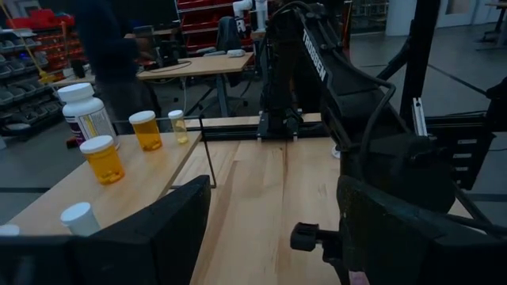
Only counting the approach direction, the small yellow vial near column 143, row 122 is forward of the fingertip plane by 351 mm.
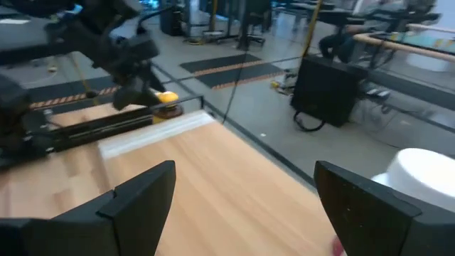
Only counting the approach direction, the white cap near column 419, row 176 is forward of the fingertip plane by 35 mm.
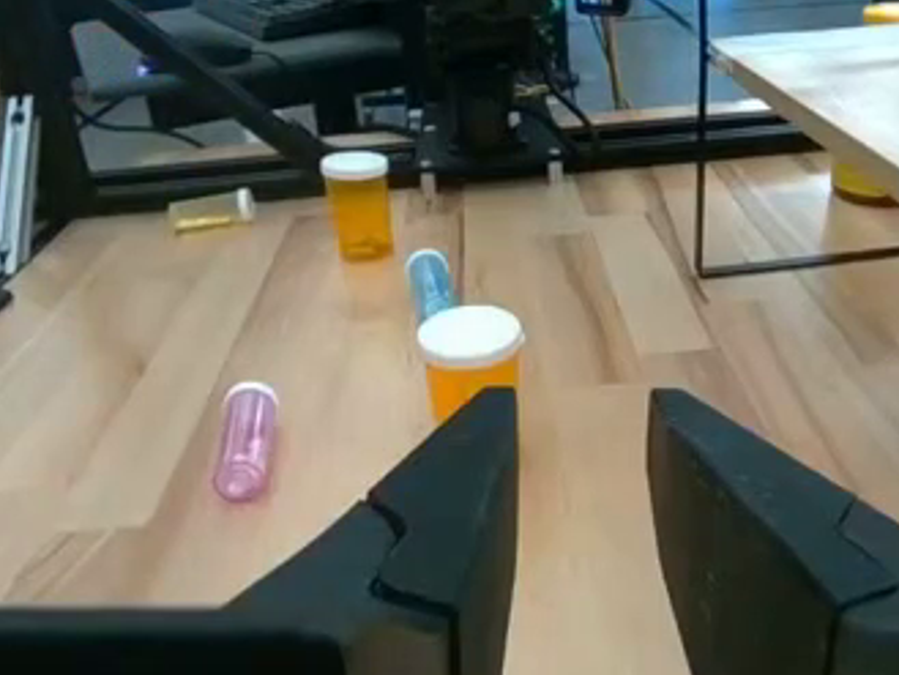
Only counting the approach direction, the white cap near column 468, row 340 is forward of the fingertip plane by 242 mm.
